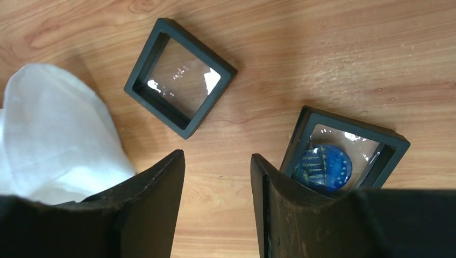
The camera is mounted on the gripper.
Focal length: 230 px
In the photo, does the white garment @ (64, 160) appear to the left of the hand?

yes

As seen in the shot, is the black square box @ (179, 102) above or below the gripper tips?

above

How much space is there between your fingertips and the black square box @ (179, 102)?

0.08 m

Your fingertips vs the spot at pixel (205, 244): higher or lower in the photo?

higher

